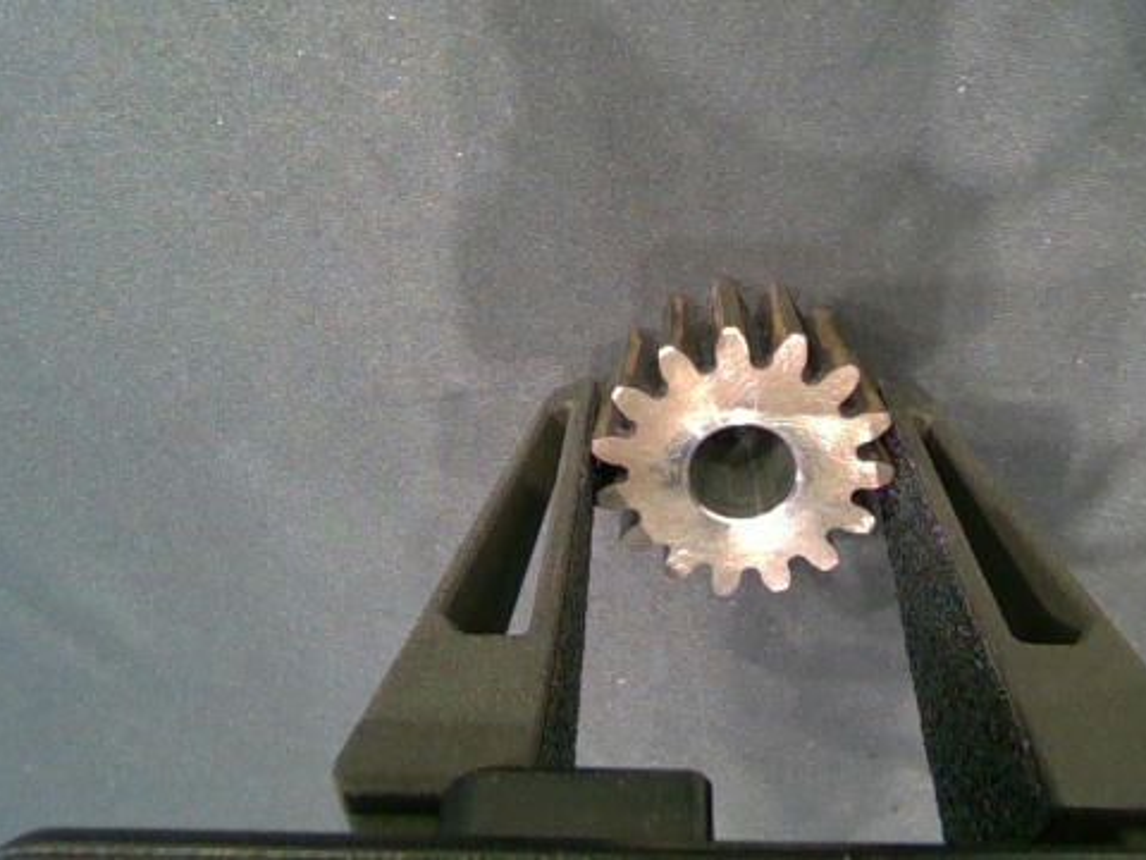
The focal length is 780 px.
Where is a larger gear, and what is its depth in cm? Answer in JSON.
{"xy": [746, 481], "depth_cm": 11.5}
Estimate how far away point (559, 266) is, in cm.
12.3
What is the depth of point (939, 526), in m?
0.091
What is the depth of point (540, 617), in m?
0.078
